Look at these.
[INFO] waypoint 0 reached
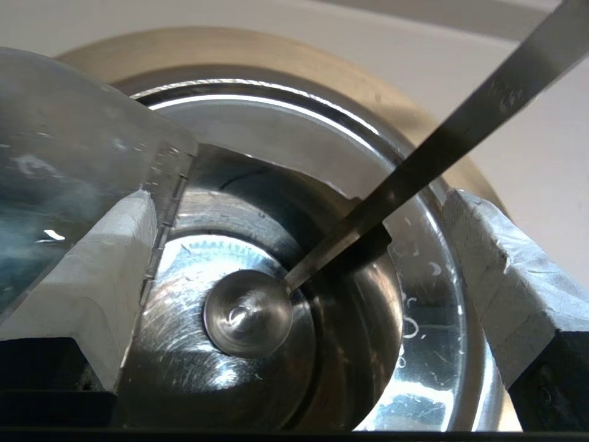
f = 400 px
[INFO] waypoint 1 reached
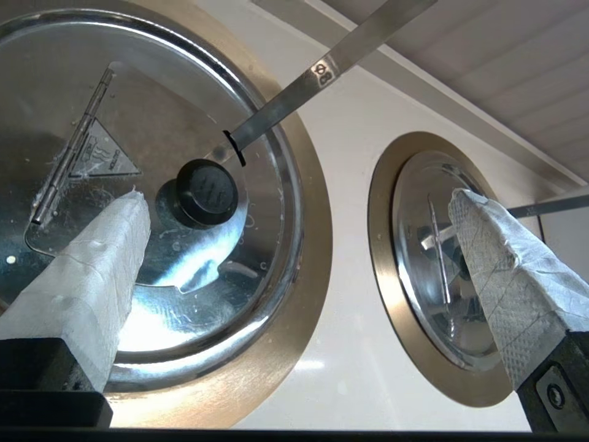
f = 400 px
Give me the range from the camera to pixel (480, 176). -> 53.6 centimetres
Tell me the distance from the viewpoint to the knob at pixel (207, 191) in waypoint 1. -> 25.2 centimetres
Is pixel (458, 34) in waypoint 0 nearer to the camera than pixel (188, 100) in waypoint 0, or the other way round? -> pixel (188, 100) in waypoint 0
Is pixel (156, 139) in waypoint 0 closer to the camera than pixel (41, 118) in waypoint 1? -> yes
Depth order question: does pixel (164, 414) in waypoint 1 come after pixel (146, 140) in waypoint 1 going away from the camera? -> no
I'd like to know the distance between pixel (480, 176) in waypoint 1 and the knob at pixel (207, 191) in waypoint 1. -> 41.1 centimetres
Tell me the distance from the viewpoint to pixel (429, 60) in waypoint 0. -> 29.0 centimetres
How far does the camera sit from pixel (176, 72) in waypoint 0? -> 21.3 centimetres
